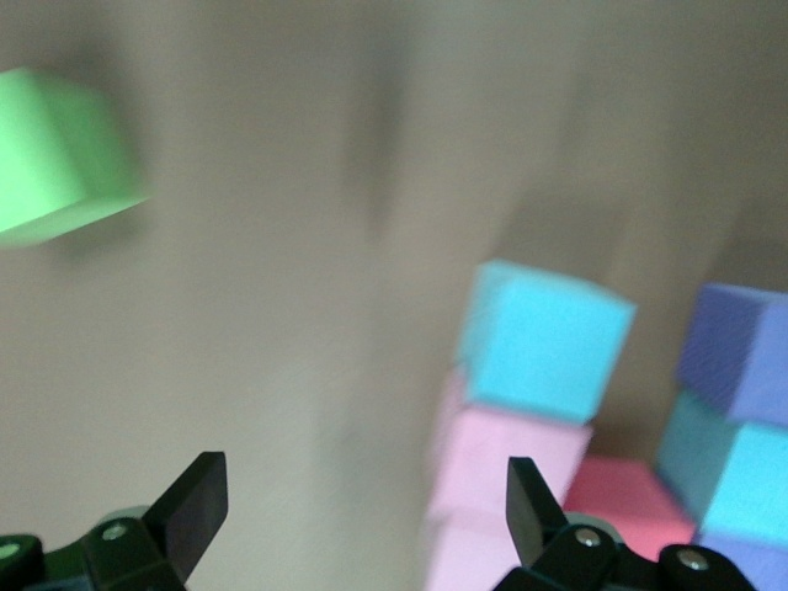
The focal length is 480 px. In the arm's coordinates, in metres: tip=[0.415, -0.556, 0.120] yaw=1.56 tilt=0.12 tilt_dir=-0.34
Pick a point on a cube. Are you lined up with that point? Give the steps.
Cube: pixel (543, 337)
Where the gripper would land: (388, 364)
Error right in the image: about 0.075 m
Error up in the image: about 0.033 m
Image right, in the arm's axes = (cos(yaw), sin(yaw)) = (cos(1.56), sin(1.56)) = (0.011, 1.000)
Image up, in the arm's axes = (-sin(yaw), cos(yaw)) = (-1.000, 0.011)
Move = error right * image right + error up * image up = 0.075 * (0.011, 1.000) + 0.033 * (-1.000, 0.011) = (-0.032, 0.075) m
Target = tip + move = (0.415, -0.556) + (-0.032, 0.075) = (0.383, -0.481) m
Length of the move = sqrt((-0.032)^2 + 0.075^2) = 0.082 m
Lined up (within 0.02 m)? 0.082 >= 0.02, so no
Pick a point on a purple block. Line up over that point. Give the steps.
Purple block: pixel (761, 563)
Where the gripper would land: (388, 364)
Error right in the image: about 0.192 m
Error up in the image: about -0.089 m
Image right, in the arm's axes = (cos(yaw), sin(yaw)) = (cos(1.56), sin(1.56)) = (0.011, 1.000)
Image up, in the arm's axes = (-sin(yaw), cos(yaw)) = (-1.000, 0.011)
Move = error right * image right + error up * image up = 0.192 * (0.011, 1.000) + (-0.089) * (-1.000, 0.011) = (0.091, 0.191) m
Target = tip + move = (0.415, -0.556) + (0.091, 0.191) = (0.506, -0.365) m
Length of the move = sqrt(0.091^2 + 0.191^2) = 0.212 m
Lined up before the move (within 0.02 m)? 0.212 >= 0.02, so no
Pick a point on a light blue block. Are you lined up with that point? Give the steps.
Light blue block: pixel (727, 468)
Where the gripper would land: (388, 364)
Error right in the image: about 0.167 m
Error up in the image: about -0.034 m
Image right, in the arm's axes = (cos(yaw), sin(yaw)) = (cos(1.56), sin(1.56)) = (0.011, 1.000)
Image up, in the arm's axes = (-sin(yaw), cos(yaw)) = (-1.000, 0.011)
Move = error right * image right + error up * image up = 0.167 * (0.011, 1.000) + (-0.034) * (-1.000, 0.011) = (0.036, 0.167) m
Target = tip + move = (0.415, -0.556) + (0.036, 0.167) = (0.451, -0.389) m
Length of the move = sqrt(0.036^2 + 0.167^2) = 0.171 m
Lined up (within 0.02 m)? 0.171 >= 0.02, so no
